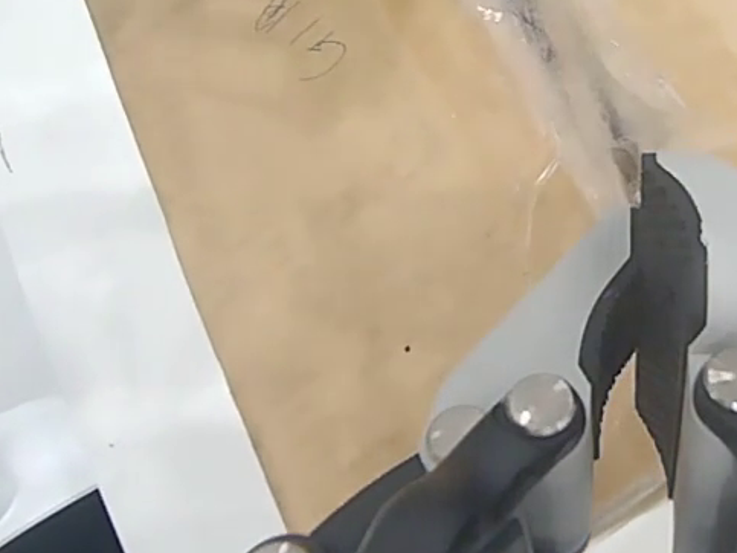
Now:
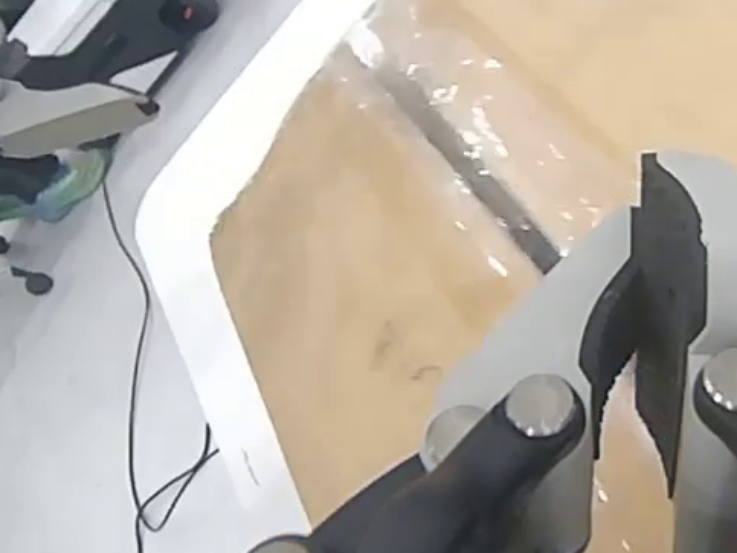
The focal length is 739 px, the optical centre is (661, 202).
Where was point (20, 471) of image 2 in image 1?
out of view
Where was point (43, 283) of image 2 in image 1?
out of view
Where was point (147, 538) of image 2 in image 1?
out of view
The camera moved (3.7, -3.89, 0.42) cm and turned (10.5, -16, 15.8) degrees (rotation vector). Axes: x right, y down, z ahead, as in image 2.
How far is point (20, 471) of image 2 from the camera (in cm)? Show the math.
In image 1: out of view, so can't triangulate
Depth by eye ≈ 160.0 cm
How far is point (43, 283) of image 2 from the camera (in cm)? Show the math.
In image 1: out of view, so can't triangulate
Depth by eye ≈ 184.2 cm
